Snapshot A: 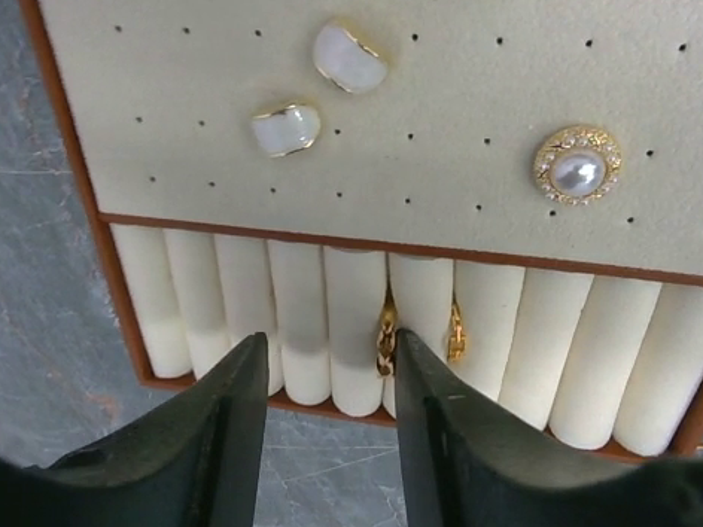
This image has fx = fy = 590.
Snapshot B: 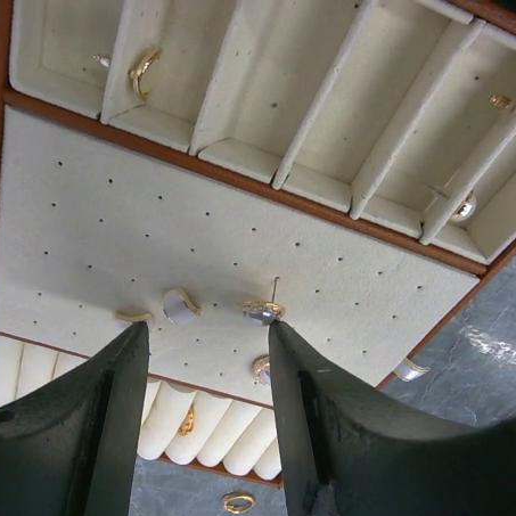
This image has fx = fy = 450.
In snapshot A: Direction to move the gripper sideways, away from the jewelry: left.
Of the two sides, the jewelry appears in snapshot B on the left.
